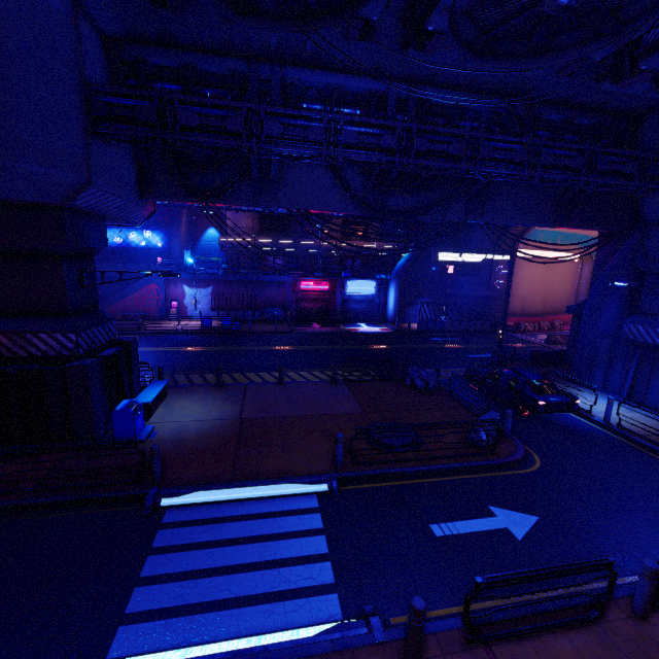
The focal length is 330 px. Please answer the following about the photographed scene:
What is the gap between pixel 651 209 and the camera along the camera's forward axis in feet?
47.9

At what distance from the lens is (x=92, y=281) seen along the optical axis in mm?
12148

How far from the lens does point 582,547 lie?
24.8 ft

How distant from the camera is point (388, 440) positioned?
1138cm

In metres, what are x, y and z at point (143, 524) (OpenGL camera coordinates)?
(-4.38, -4.60, -7.76)

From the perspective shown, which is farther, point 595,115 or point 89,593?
point 595,115

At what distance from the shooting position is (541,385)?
13.7 meters

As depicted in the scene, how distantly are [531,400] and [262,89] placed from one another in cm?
1593

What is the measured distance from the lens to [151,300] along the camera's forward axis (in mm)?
32656

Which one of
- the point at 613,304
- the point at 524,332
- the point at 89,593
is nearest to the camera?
the point at 89,593

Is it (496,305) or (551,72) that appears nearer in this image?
(551,72)

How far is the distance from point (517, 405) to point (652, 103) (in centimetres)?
1309

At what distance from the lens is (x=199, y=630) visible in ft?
18.3

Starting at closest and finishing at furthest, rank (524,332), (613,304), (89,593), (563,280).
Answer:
(89,593), (613,304), (524,332), (563,280)

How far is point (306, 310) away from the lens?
36.6 meters

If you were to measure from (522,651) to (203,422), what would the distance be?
10.7 meters

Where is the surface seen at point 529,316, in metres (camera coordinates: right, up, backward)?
(22.03, 1.42, -36.25)

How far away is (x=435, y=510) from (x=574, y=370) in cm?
1513

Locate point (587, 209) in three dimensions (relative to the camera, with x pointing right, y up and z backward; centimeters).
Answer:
(1345, 626, -1719)

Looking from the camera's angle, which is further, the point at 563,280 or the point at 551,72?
the point at 563,280

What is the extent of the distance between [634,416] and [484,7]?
639 inches

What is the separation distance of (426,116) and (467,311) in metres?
23.9

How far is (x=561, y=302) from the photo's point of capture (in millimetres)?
39531
